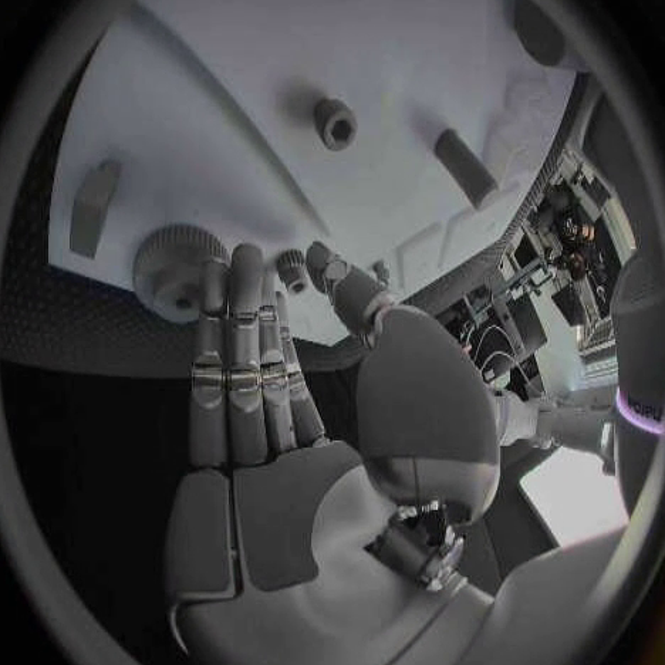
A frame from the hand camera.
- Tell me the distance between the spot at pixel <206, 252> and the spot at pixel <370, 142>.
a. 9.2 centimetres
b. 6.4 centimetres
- a. 9.2 centimetres
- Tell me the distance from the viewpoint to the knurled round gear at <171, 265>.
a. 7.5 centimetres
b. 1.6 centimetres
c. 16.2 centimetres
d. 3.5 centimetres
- a. 7.5 centimetres
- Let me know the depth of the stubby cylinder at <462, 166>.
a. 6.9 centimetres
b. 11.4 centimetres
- a. 6.9 centimetres
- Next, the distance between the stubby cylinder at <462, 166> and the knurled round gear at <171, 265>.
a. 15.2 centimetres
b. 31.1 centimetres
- a. 15.2 centimetres
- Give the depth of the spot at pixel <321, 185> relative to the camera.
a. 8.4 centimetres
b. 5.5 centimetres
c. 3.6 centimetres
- a. 8.4 centimetres
